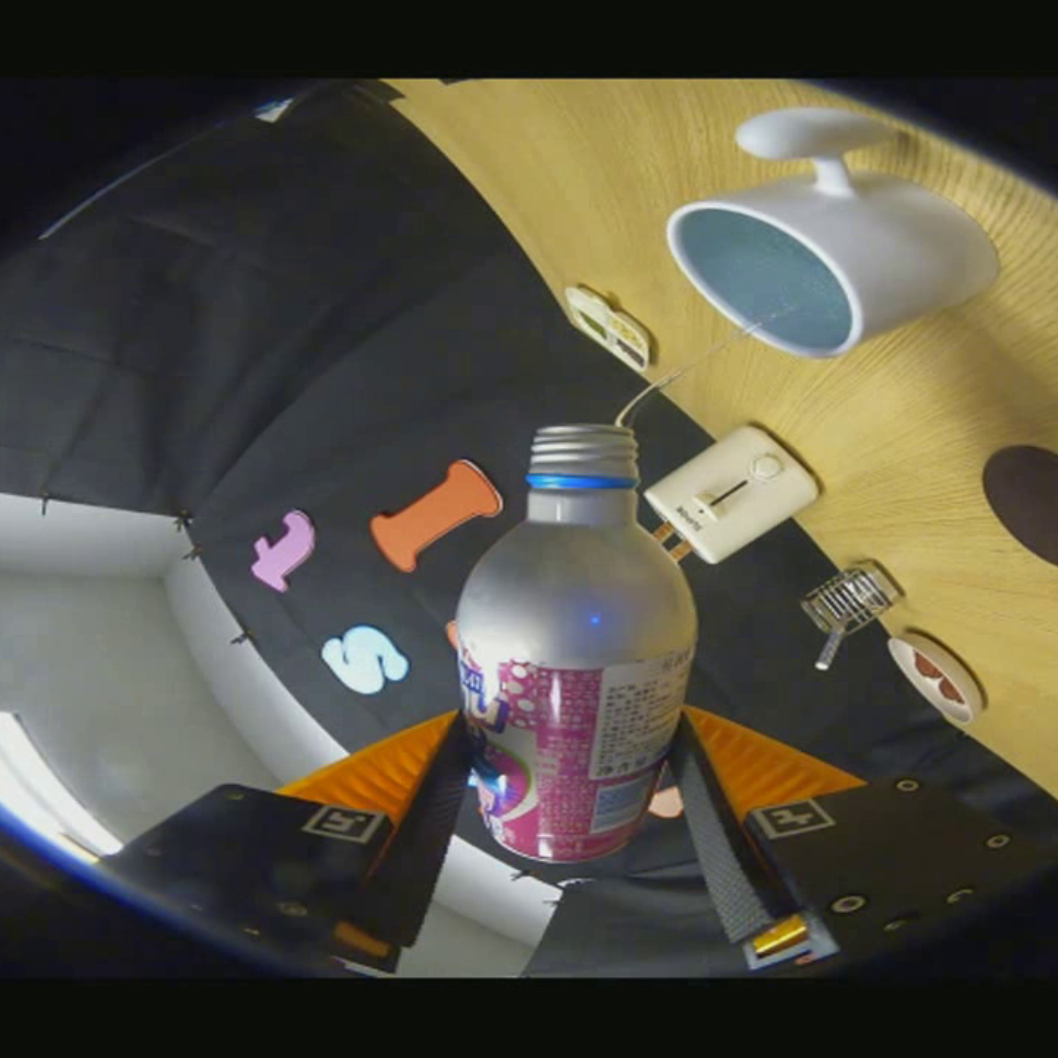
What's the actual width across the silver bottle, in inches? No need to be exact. 2 inches
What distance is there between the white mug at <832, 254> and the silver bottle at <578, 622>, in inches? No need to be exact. 4 inches
